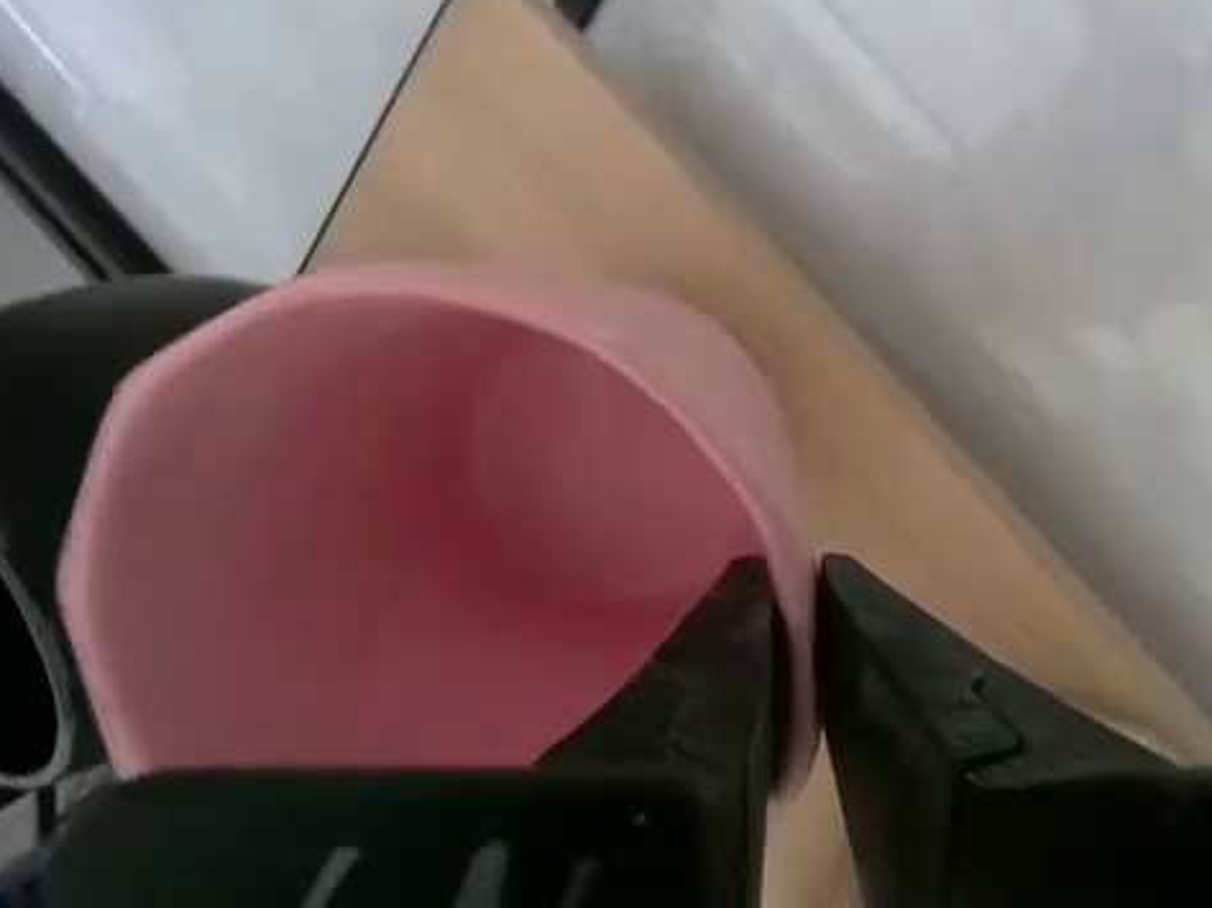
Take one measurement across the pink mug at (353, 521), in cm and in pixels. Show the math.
True size ≈ 8.7 cm
Edge pixels: (74, 515), (802, 532)
Apparent size = √((802 − 74)² + (532 − 515)²) = 728 px
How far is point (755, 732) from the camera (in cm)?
6.2
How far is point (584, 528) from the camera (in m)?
0.145
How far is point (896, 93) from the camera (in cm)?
20.0
